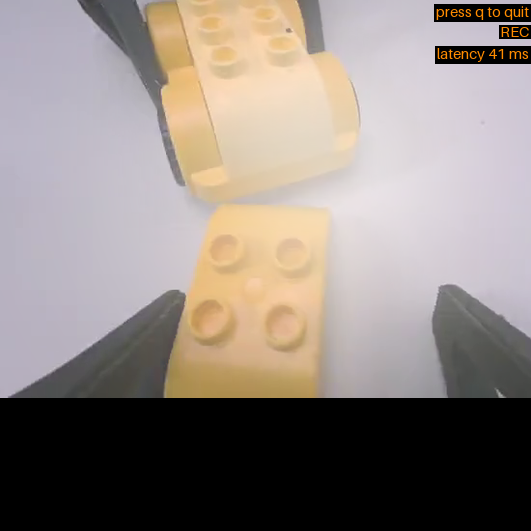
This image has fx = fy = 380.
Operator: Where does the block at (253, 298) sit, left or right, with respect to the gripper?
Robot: left
